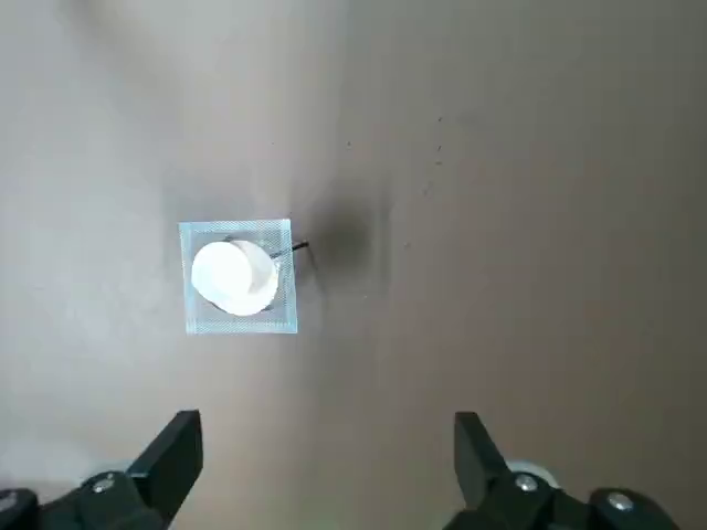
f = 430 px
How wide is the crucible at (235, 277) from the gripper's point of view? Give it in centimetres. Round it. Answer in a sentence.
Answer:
A grasp on the crucible at (235, 277) requires a jaw opening of about 9 centimetres.
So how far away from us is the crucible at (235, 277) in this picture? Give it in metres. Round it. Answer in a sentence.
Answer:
From where the picture was taken, the crucible at (235, 277) is about 0.45 metres away.
